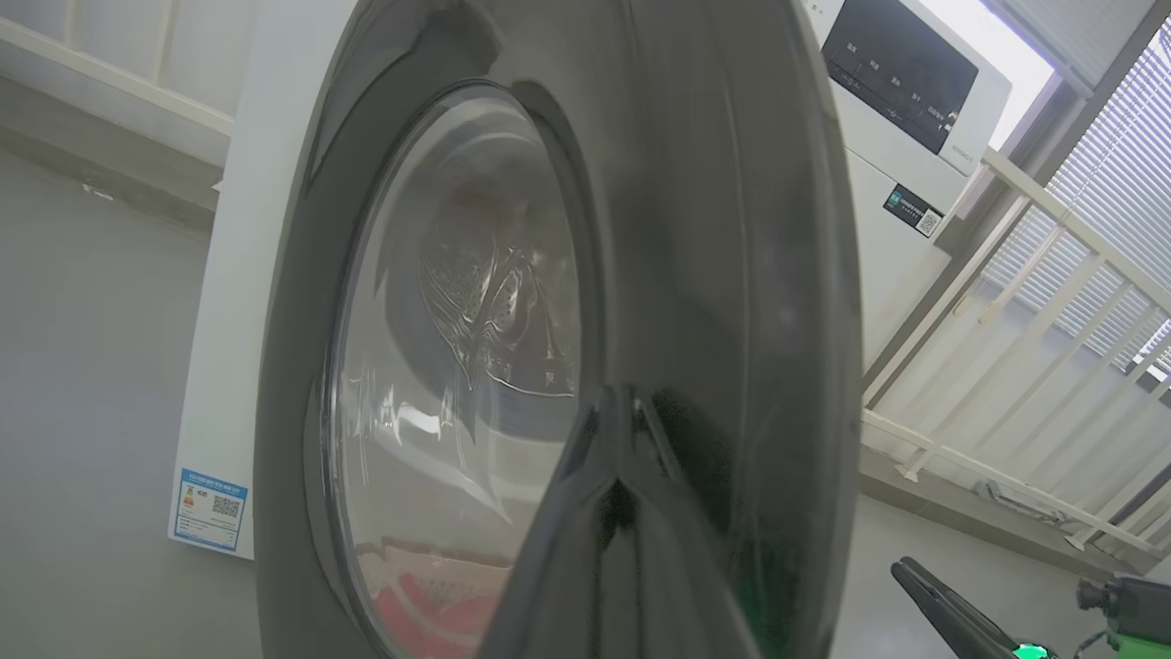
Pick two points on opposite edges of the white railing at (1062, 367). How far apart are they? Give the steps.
Physical size: about 91.6 cm
Edges: (969, 482), (1142, 270)
Size in the image = sqrt((1142 - 969)^2 + (482 - 270)^2) = 274 px
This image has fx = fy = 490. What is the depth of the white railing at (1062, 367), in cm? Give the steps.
Distance = focal length * physical size / size in the image = 490 * 91.6 / 274 = 163.8 cm
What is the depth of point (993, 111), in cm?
46.2
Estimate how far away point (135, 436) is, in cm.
67.3
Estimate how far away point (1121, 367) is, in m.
1.722
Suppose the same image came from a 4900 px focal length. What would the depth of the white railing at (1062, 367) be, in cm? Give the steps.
Distance = focal length * physical size / size in the image = 4900 * 91.6 / 274 = 1638.1 cm
